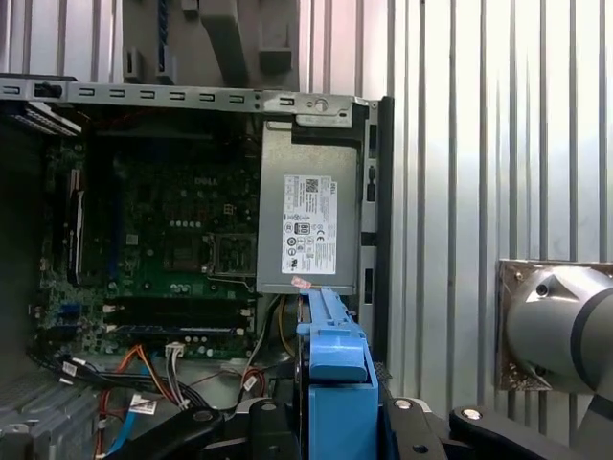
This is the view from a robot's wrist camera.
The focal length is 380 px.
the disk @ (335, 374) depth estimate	11.6 cm
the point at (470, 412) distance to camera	11.0 cm
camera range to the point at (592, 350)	35.7 cm
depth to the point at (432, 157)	47.4 cm
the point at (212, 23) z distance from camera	32.5 cm
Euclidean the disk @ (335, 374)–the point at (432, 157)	41.2 cm
